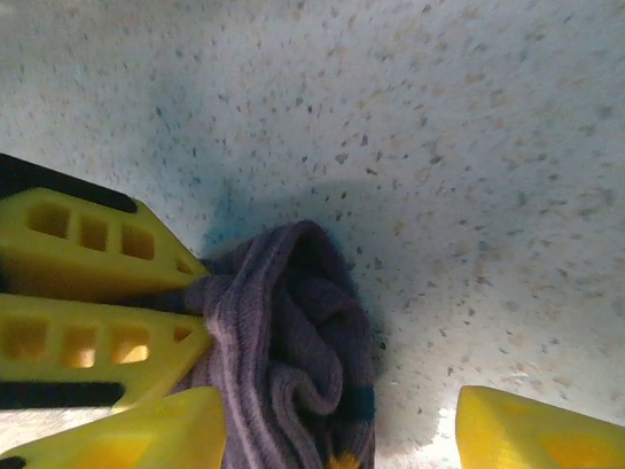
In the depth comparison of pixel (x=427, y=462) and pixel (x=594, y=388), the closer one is pixel (x=594, y=388).
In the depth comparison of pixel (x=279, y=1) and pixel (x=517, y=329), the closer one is pixel (x=517, y=329).
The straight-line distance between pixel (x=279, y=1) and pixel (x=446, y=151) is 8.3 cm.
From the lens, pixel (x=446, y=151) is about 12.5 cm away.
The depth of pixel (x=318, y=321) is 12.6 cm.
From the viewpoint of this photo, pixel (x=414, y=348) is 13.3 cm away.
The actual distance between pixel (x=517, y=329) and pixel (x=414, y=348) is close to 3.1 cm.
